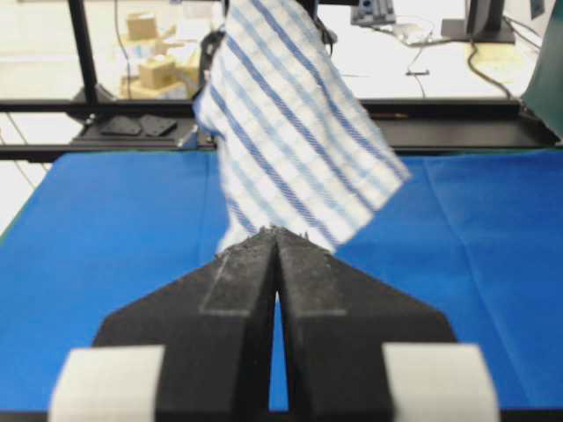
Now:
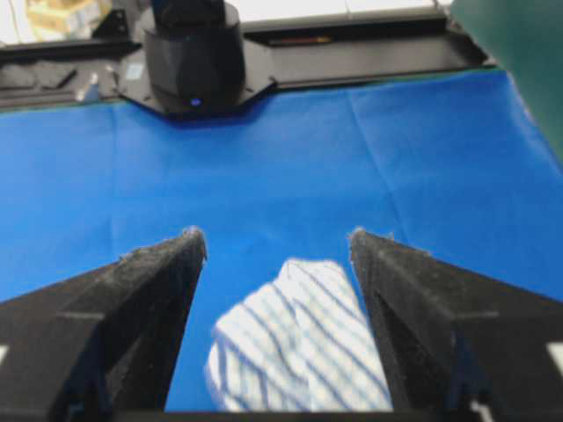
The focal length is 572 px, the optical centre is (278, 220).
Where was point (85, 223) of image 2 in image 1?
[178, 246]
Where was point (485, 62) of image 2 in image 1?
[556, 144]
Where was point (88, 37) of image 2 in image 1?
[189, 99]
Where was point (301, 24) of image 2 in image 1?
[381, 100]
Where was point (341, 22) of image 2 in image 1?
[419, 101]
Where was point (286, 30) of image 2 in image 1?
[367, 104]
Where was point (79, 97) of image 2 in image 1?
[179, 143]
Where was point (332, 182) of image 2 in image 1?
[406, 233]
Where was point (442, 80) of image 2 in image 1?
[515, 156]
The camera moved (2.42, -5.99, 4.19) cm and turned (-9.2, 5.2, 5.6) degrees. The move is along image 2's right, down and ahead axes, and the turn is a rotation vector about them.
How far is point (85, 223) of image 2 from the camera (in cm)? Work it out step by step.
In image 1: (178, 246)
Lens distortion: small
With the camera's turn undone = (178, 246) rotated by (9.2, -5.2, -5.6) degrees = (121, 166)
Shift in y = 166 − 223 = -57 px
Pixels from centre = 166 − 220 = -54 px
Depth = (focal length × move down − pixels from centre × move ahead) / shift = (572 × (-5.99) − (-54) × 4.19) / (-57) = (-3426.28 − (-226.26)) / (-57) = -3200.02 / (-57) = 56.1 cm
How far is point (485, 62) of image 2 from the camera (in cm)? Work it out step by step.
In image 1: (556, 144)
Lens distortion: small
With the camera's turn undone = (556, 144) rotated by (9.2, -5.2, -5.6) degrees = (490, 28)
Shift in y = 28 − 62 = -34 px
Pixels from centre = 28 − 220 = -192 px
Depth = (focal length × move down − pixels from centre × move ahead) / shift = (572 × (-5.99) − (-192) × 4.19) / (-34) = (-3426.28 − (-804.48)) / (-34) = -2621.8 / (-34) = 77.1 cm
